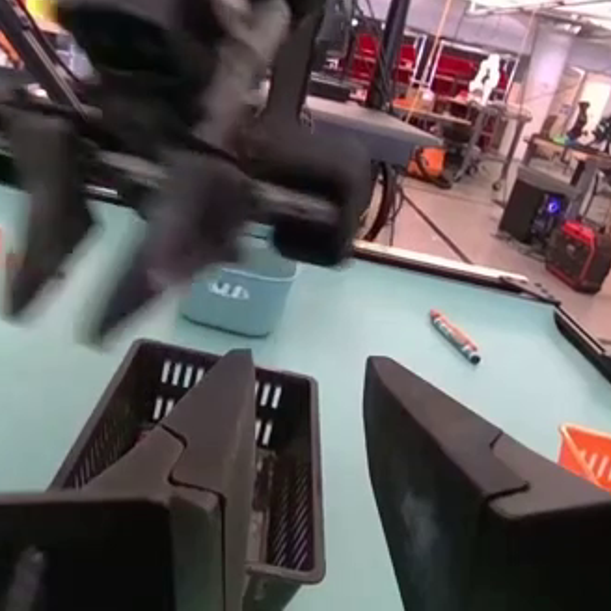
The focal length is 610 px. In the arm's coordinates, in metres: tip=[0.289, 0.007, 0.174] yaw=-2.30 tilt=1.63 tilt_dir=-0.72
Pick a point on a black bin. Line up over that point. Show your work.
Black bin: at (162, 367)
Spot straight below the gripper: below the image
Error right in the image ~ -0.046 m
Error up in the image ~ 0.230 m
Image right, in the arm's axes = (cos(yaw), sin(yaw)) = (cos(-2.30), sin(-2.30)) = (-0.666, -0.746)
Image up, in the arm's axes = (-sin(yaw), cos(yaw)) = (0.746, -0.666)
Move = error right * image right + error up * image up = -0.046 * (-0.666, -0.746) + 0.230 * (0.746, -0.666) = (0.202, -0.119) m
Goal = tip + move = (0.289, 0.007) + (0.202, -0.119) = (0.491, -0.112) m
Length of the move = sqrt(0.202**2 + (-0.119)**2) = 0.234 m
Lined up already (within 0.02 m)? 0.234 >= 0.02, so no
